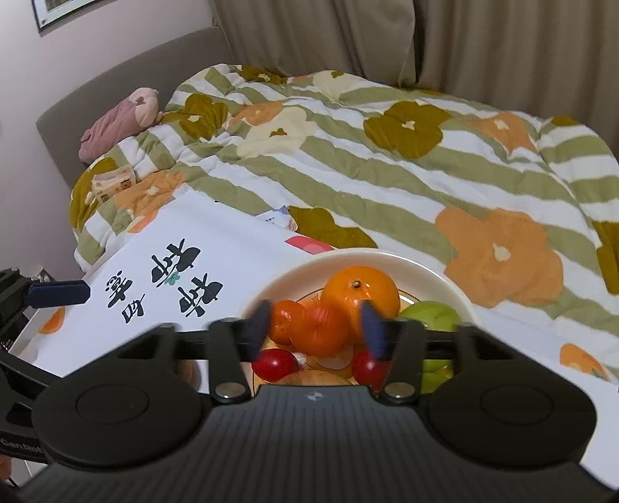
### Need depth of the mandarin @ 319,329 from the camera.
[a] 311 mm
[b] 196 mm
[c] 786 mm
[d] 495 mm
b

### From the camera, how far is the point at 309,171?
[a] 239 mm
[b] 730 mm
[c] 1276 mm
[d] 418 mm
b

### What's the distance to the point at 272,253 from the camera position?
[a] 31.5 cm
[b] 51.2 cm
a

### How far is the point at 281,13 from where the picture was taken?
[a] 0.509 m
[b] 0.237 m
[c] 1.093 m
c

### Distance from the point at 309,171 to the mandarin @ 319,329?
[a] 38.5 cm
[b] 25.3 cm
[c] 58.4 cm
c

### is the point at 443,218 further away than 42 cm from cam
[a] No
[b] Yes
b

